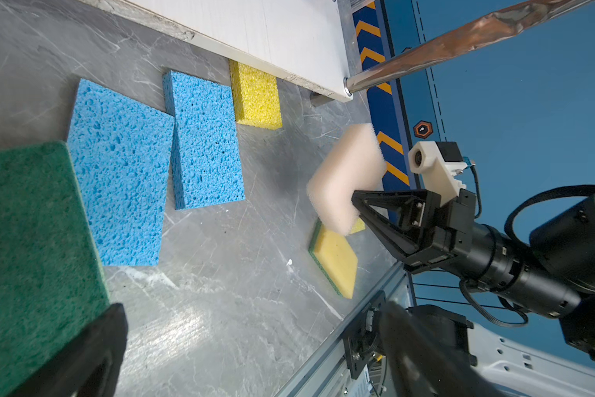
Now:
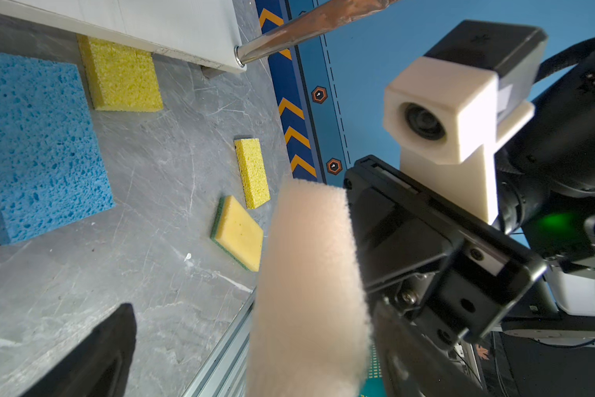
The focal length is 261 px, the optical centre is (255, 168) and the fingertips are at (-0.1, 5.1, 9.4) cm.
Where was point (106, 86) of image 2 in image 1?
[247, 105]
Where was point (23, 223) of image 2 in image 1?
[193, 195]
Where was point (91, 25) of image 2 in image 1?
[252, 56]
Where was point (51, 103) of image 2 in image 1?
[214, 113]
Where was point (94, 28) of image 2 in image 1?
[253, 58]
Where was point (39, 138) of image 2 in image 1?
[206, 137]
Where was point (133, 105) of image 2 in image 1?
[262, 121]
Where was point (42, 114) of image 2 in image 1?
[209, 120]
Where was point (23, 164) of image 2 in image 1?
[197, 153]
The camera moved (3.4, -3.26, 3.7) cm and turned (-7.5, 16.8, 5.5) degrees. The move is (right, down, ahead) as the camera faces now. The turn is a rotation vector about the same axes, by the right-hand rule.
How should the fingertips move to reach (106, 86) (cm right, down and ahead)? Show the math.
Same point in image 1: (247, 105)
Lens distortion: small
Without the rotation = (247, 105) rotated by (7.5, -16.8, -5.5) degrees = (157, 67)
Disparity in x = 157 - 106 = 51 px
Pixels from centre = 157 - 255 = -98 px
Depth = (focal length · move right - pixels from centre · move ahead) / disparity = (261 · 3.4 - (-98) · 3.7) / 51 = (887.4 - (-362.6)) / 51 = 1250 / 51 = 24.5 cm
Right of the camera ≈ -13.9 cm
Down from the camera ≈ -7.1 cm
From the fingertips = (right, down, depth) - fingertips = (-13.9, -7.1, 24.5) - (-0.1, 5.1, 9.4) = (-13.8, -12.2, 15.1) cm
Between the fingers? no
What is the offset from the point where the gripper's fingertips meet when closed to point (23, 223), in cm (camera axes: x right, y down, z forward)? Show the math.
Same point in image 1: (193, 195)
Lens distortion: small
Without the rotation = (193, 195) rotated by (7.5, -16.8, -5.5) degrees = (106, 172)
Disparity in x = 106 - 23 = 83 px
Pixels from centre = 106 - 255 = -149 px
Depth = (focal length · move right - pixels from centre · move ahead) / disparity = (261 · 3.4 - (-149) · 3.7) / 83 = (887.4 - (-551.3)) / 83 = 1438.7 / 83 = 17.3 cm
Right of the camera ≈ -15.3 cm
Down from the camera ≈ 3.4 cm
From the fingertips = (right, down, depth) - fingertips = (-15.3, 3.4, 17.3) - (-0.1, 5.1, 9.4) = (-15.2, -1.7, 7.9) cm
Between the fingers? no
